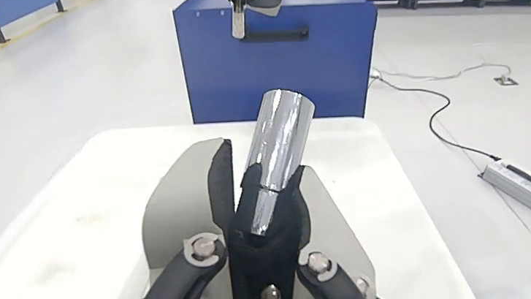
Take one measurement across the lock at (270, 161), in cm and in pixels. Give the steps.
Actual size ≈ 1.8 cm
Edge pixels: (248, 156), (296, 168)
Apparent size = sqrt((296 - 248)^2 + (168 - 156)^2) = 49 px
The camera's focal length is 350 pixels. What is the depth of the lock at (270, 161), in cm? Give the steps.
Depth = focal length * actual size / apparent size = 350 * 1.8 / 49 = 12.9 cm
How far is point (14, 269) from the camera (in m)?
0.40
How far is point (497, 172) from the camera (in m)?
1.43
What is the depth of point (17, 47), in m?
3.54
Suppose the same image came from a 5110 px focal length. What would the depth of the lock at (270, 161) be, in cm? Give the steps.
Depth = focal length * actual size / apparent size = 5110 * 1.8 / 49 = 187.7 cm
